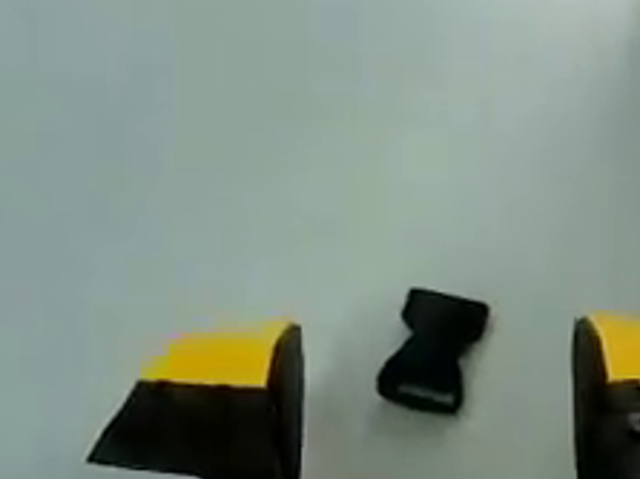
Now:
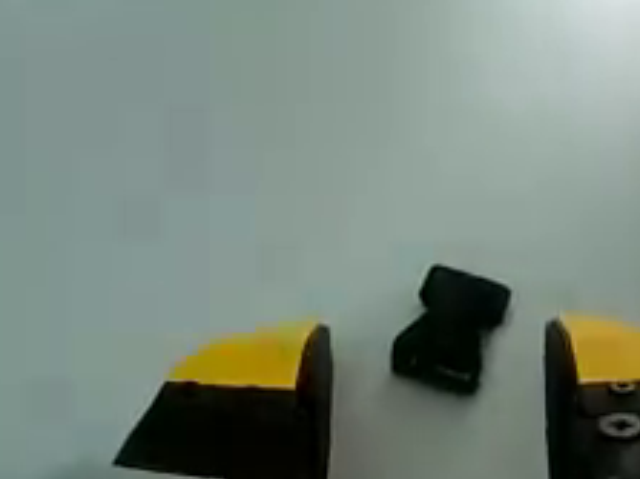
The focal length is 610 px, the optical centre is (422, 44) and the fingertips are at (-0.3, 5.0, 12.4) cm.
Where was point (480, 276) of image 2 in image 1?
[457, 296]
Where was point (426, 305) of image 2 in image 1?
[410, 327]
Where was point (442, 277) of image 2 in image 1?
[421, 299]
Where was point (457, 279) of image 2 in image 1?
[436, 300]
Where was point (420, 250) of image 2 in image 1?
[407, 265]
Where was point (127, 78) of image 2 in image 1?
[108, 100]
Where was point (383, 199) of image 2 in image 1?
[363, 203]
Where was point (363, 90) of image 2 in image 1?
[338, 75]
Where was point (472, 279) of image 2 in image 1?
[450, 299]
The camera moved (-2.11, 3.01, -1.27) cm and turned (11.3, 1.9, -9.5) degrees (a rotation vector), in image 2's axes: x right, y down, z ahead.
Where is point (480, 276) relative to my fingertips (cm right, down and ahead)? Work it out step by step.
In image 1: (457, 296)
Lens distortion: large, but it has little effect on this depth
With the camera's turn undone = (457, 296) rotated by (-11.3, -1.9, 9.5) degrees = (382, 452)
Disparity in y = 452 - 276 = 176 px
Pixels from centre = 452 - 44 = 408 px
Depth = (focal length * move down - pixels from centre * move ahead) / disparity = (610 * 3.01 - 408 * (-1.27)) / 176 = (1836.1 - (-518.16)) / 176 = 2354.26 / 176 = 13.4 cm
Right of the camera: about 1.4 cm
Down from the camera: about 5.4 cm
Offset = (right, down, depth) - fingertips = (1.4, 5.4, 13.4) - (-0.3, 5.0, 12.4) = (1.7, 0.4, 1.0) cm
Would closing now pinch that exact spot? maybe
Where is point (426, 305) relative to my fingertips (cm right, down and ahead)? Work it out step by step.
In image 1: (410, 327)
Lens distortion: large, but it has little effect on this depth
With the camera's turn undone = (410, 327) rotated by (-11.3, -1.9, 9.5) degrees = (324, 482)
Disparity in y = 482 - 305 = 177 px
Pixels from centre = 482 - 44 = 438 px
Depth = (focal length * move down - pixels from centre * move ahead) / disparity = (610 * 3.01 - 438 * (-1.27)) / 177 = (1836.1 - (-556.26)) / 177 = 2392.36 / 177 = 13.5 cm
Right of the camera: about 0.1 cm
Down from the camera: about 6.2 cm
Offset = (right, down, depth) - fingertips = (0.1, 6.2, 13.5) - (-0.3, 5.0, 12.4) = (0.4, 1.2, 1.1) cm
Would closing now pinch that exact spot? maybe
